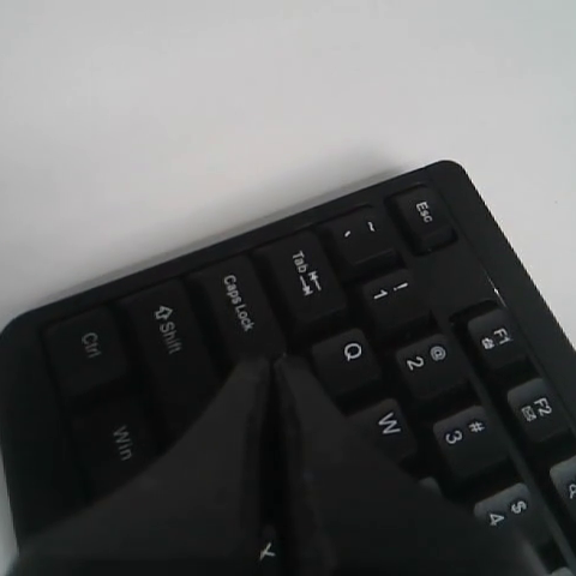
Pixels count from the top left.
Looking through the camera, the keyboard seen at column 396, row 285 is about six inches away.
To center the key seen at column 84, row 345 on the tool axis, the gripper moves two inches to the left and zero inches up.
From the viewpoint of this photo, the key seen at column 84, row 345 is six inches away.
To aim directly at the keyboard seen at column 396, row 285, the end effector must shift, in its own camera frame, up.
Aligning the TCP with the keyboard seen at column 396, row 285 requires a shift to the right.
